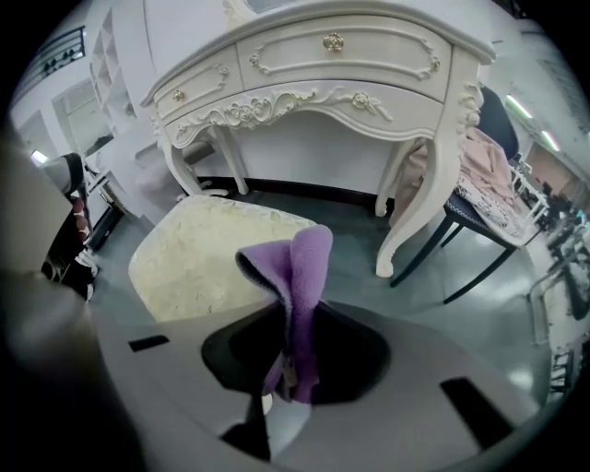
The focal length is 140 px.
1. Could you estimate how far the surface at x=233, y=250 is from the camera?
7.0 inches
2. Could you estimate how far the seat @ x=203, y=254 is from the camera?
6.9 inches
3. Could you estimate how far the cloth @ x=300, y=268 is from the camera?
3.8 inches
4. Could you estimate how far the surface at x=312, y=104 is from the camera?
8.0 inches
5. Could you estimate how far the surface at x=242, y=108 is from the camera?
9.4 inches
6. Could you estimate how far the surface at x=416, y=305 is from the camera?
17.7 inches
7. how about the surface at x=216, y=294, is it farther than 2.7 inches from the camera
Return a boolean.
True
